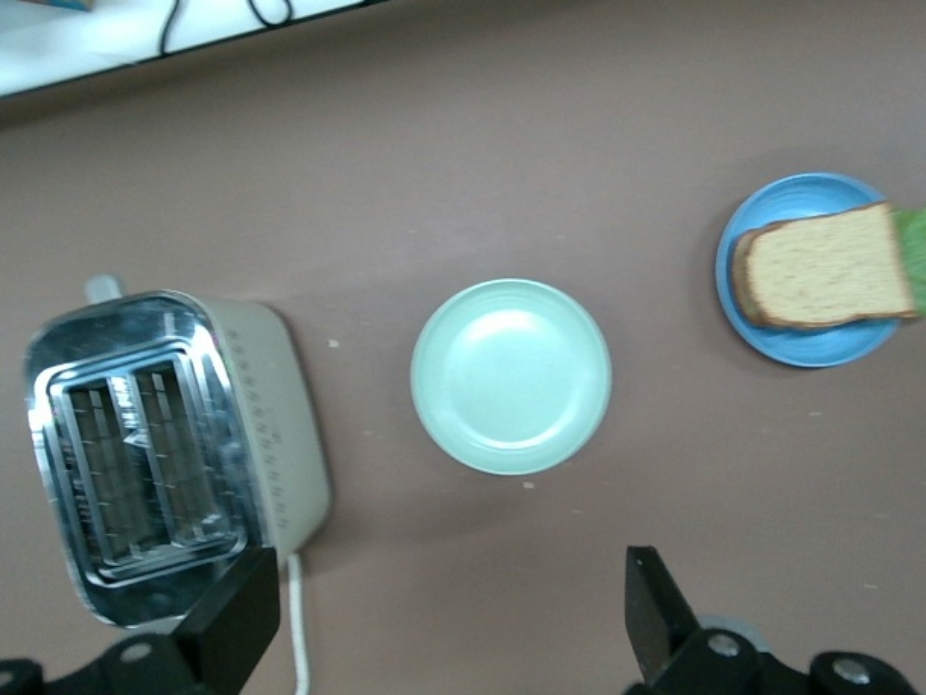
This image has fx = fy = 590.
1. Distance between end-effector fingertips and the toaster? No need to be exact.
389mm
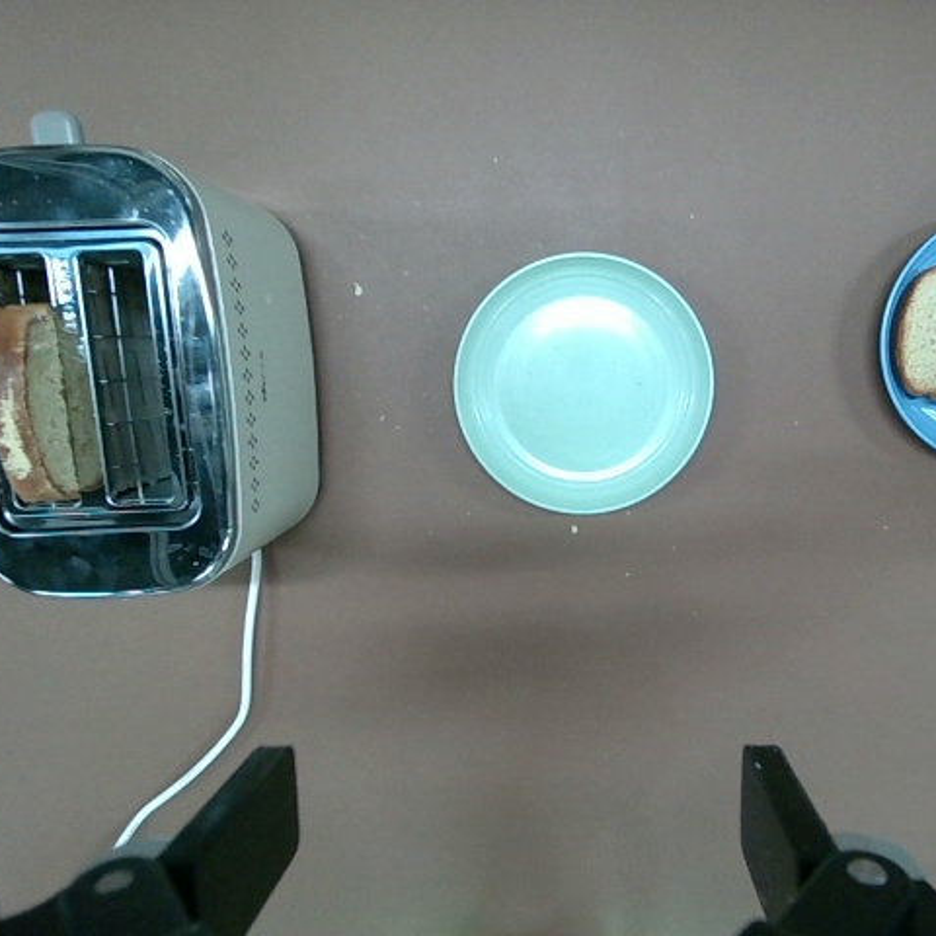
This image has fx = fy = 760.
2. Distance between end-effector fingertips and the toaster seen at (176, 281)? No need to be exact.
354mm
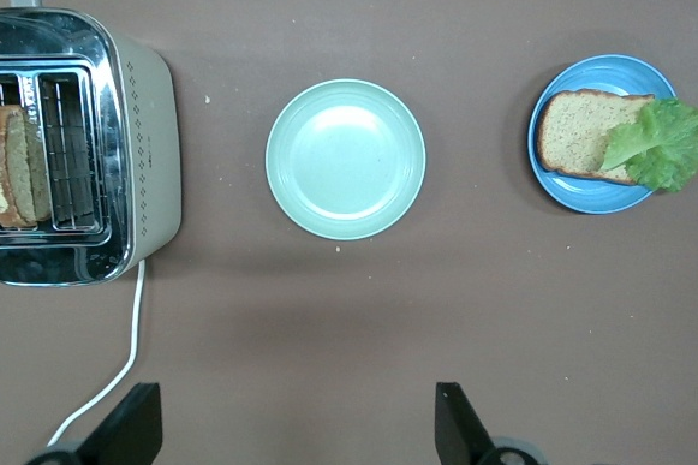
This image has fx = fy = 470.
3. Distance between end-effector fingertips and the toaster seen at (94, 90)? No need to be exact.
352mm
